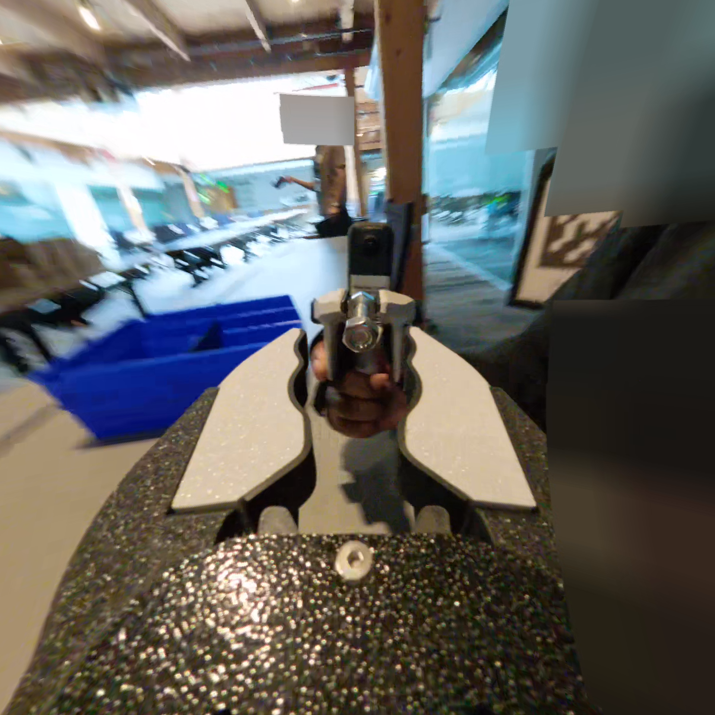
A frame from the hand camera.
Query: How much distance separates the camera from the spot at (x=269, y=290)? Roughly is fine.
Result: 105 cm or so.
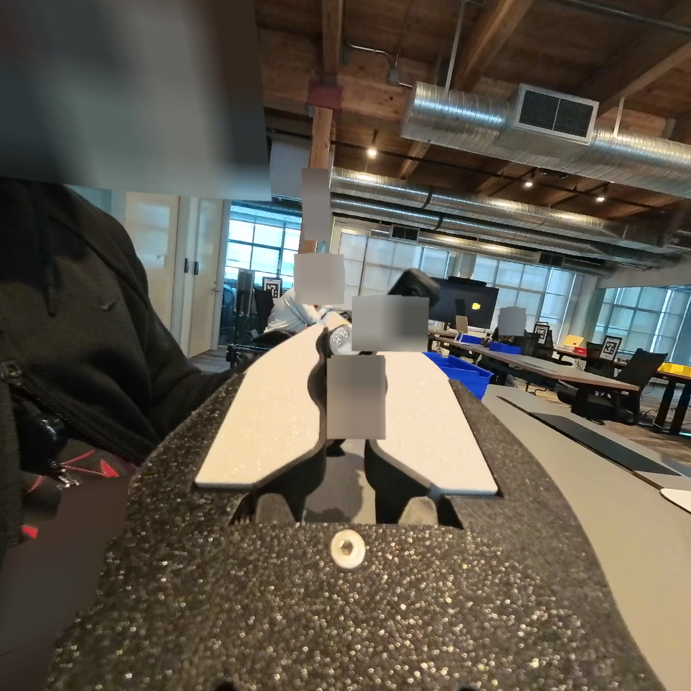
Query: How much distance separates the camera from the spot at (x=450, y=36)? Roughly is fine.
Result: 247 cm or so.
